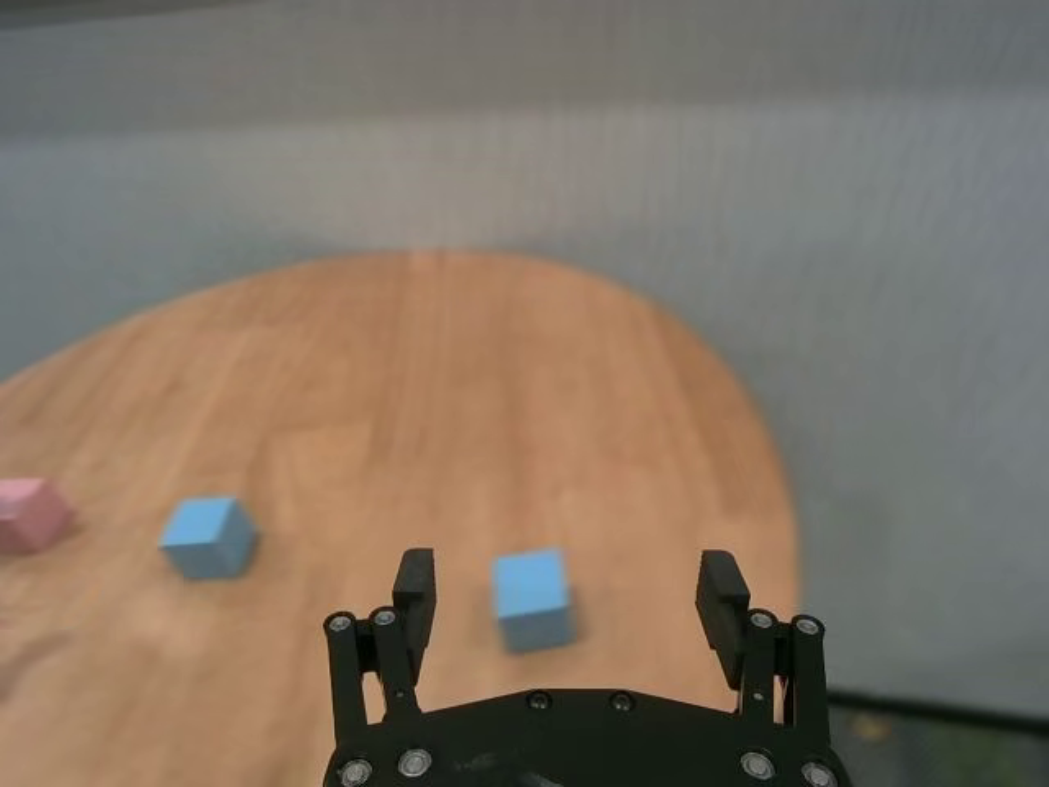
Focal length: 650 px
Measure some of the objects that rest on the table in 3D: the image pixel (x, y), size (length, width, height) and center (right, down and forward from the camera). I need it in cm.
blue cube: [531, 589]; [3.1, 3.0, 3.1]; [0.4, 9.4, 28.4] cm
blue cube: [213, 536]; [3.2, 3.0, 3.1]; [-16.2, 7.8, 33.6] cm

